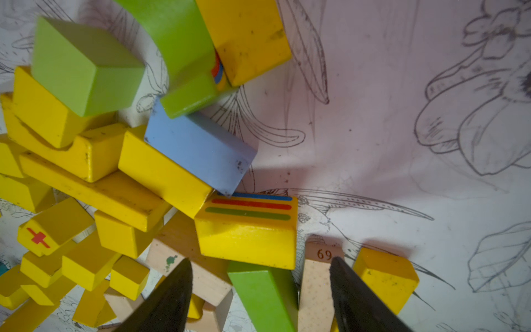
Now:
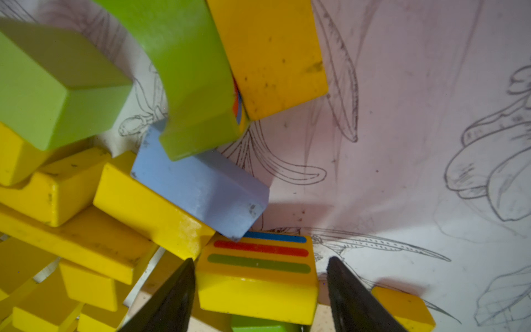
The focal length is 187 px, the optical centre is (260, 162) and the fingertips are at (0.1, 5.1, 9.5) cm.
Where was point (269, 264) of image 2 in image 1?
[255, 213]
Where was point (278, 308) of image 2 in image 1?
[264, 254]
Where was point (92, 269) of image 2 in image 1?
[117, 218]
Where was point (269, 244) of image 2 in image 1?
[259, 201]
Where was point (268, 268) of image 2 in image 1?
[254, 216]
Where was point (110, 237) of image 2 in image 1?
[130, 193]
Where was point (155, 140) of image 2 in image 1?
[159, 105]
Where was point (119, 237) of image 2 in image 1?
[137, 194]
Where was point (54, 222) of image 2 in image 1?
[90, 178]
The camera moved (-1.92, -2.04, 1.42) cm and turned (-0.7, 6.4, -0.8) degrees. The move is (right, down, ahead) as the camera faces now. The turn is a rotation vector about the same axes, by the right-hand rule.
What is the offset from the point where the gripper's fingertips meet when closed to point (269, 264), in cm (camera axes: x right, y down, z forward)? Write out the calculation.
Same point in image 1: (255, 213)
Lens distortion: small
Without the rotation = (255, 213) rotated by (0.7, -6.4, 0.8) degrees = (233, 211)
Disparity in y = 211 - 264 = -53 px
Pixels from centre = 211 - 162 = 49 px
Depth = (focal length × move down - pixels from centre × move ahead) / disparity = (187 × (-2.04) - 49 × 1.42) / (-53) = (-381.48 - 69.58) / (-53) = -451.06 / (-53) = 8.5 cm
Right of the camera ≈ 0.4 cm
Down from the camera ≈ 4.3 cm
From the fingertips = (right, down, depth) - fingertips = (0.4, 4.3, 8.5) - (0.1, 5.1, 9.5) = (0.3, -0.8, -1.0) cm
Between the fingers? maybe
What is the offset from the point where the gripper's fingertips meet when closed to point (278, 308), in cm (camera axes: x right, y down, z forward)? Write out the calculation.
Same point in image 1: (264, 254)
Lens distortion: small
Without the rotation = (264, 254) rotated by (0.7, -6.4, 0.8) degrees = (242, 251)
Disparity in y = 251 - 308 = -57 px
Pixels from centre = 251 - 162 = 89 px
Depth = (focal length × move down - pixels from centre × move ahead) / disparity = (187 × (-2.04) - 89 × 1.42) / (-57) = (-381.48 - 126.38) / (-57) = -507.86 / (-57) = 8.9 cm
Right of the camera ≈ 0.8 cm
Down from the camera ≈ 6.5 cm
From the fingertips = (right, down, depth) - fingertips = (0.8, 6.5, 8.9) - (0.1, 5.1, 9.5) = (0.7, 1.4, -0.6) cm
Between the fingers? yes
